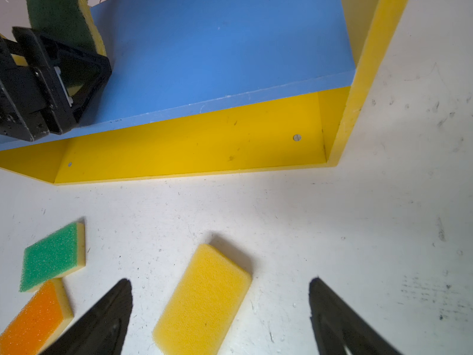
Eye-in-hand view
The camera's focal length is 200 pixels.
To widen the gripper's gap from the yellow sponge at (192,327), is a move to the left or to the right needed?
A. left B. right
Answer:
B. right
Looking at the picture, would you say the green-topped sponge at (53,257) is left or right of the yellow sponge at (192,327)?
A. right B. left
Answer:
B. left
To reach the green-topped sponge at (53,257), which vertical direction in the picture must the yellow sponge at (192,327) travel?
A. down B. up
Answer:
B. up
